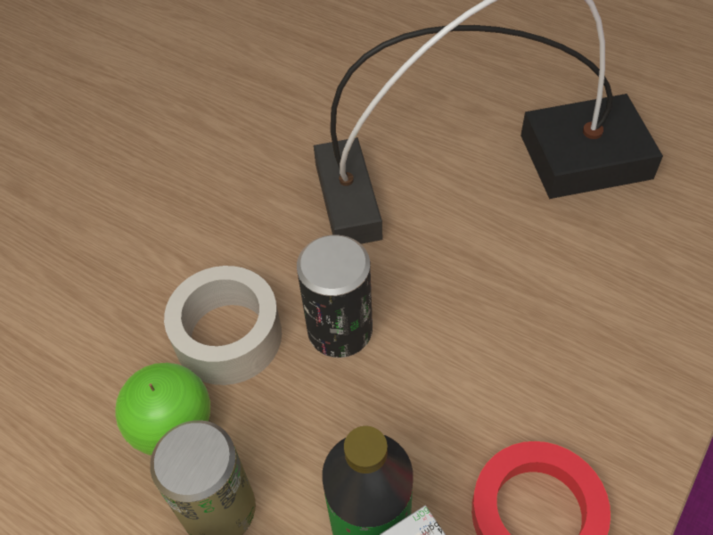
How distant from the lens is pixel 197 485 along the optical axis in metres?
0.613

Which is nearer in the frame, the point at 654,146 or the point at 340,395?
the point at 340,395

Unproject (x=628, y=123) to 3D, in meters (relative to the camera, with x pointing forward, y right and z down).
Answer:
(0.918, 0.307, -0.162)

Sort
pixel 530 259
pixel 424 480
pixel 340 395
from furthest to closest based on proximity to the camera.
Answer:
pixel 530 259 > pixel 340 395 > pixel 424 480

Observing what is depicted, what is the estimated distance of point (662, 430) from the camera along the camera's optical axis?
29.68 inches

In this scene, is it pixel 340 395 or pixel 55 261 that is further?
pixel 55 261

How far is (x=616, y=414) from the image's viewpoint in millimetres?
765

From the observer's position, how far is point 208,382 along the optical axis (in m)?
0.796

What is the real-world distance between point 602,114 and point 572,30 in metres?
0.203

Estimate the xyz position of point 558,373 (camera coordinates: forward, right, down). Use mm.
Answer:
(791, 196, 102)

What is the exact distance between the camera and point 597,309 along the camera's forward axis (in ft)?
2.723

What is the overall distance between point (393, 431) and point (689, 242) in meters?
0.386

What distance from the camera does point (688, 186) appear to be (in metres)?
0.918

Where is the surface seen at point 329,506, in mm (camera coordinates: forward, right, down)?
(619, -21, 182)

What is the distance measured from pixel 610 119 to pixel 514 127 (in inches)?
4.44

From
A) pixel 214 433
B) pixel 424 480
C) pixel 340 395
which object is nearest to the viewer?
pixel 214 433

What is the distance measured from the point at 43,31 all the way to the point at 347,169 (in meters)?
0.515

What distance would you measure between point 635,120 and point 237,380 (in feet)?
1.728

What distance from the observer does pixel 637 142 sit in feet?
2.957

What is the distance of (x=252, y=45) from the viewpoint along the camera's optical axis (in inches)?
42.61

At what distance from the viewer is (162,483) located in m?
0.615

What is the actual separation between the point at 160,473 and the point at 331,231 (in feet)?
1.171
